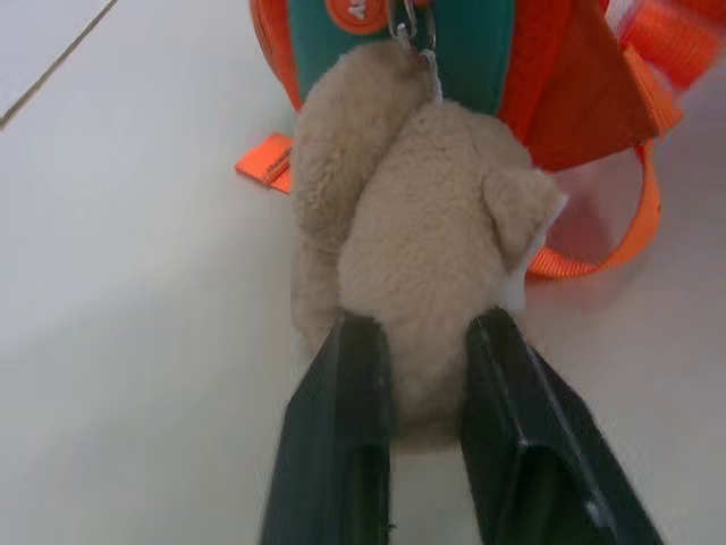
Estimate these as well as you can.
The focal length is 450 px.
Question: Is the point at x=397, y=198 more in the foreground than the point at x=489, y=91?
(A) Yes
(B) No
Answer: (A) Yes

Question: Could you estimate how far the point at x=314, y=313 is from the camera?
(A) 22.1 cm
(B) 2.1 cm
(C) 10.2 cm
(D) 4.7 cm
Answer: (C) 10.2 cm

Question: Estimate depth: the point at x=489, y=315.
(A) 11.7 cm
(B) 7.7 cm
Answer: (B) 7.7 cm

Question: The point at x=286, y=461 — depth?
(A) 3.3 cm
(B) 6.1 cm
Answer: (B) 6.1 cm

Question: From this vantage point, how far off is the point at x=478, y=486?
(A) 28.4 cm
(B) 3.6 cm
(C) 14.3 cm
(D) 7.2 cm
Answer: (D) 7.2 cm

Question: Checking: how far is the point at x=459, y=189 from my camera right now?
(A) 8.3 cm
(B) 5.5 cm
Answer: (A) 8.3 cm

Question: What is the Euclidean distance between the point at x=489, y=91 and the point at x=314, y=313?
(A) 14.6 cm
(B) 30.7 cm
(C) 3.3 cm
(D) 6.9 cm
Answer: (D) 6.9 cm

